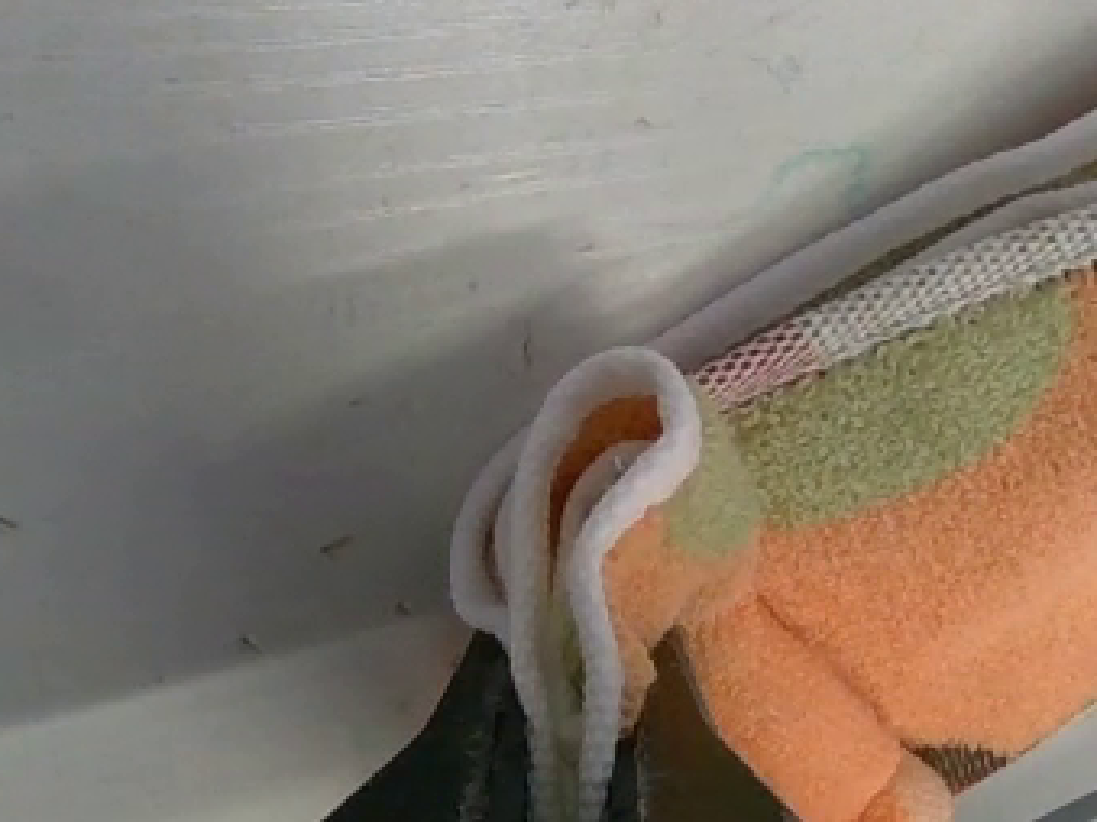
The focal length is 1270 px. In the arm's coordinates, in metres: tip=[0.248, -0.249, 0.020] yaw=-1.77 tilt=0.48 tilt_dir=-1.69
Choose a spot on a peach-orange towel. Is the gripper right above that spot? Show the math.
Peach-orange towel: at (962, 470)
Spot straight below the gripper: (556, 566)
Offset right in the image ≈ 0.044 m
Offset up in the image ≈ 0.016 m
Image right, in the arm's axes = (cos(yaw), sin(yaw)) = (cos(-1.77), sin(-1.77)) = (-0.198, -0.980)
Image up, in the arm's axes = (-sin(yaw), cos(yaw)) = (0.980, -0.198)
Move = offset right · image right + offset up · image up = 0.044 · (-0.198, -0.980) + 0.016 · (0.980, -0.198) = (0.007, -0.046) m
Target = tip + move = (0.248, -0.249) + (0.007, -0.046) = (0.255, -0.295) m
Distance to move = √(0.007² + (-0.046)²) = 0.047 m
Lined up (within 0.02 m)? 0.047 ≥ 0.02, so no
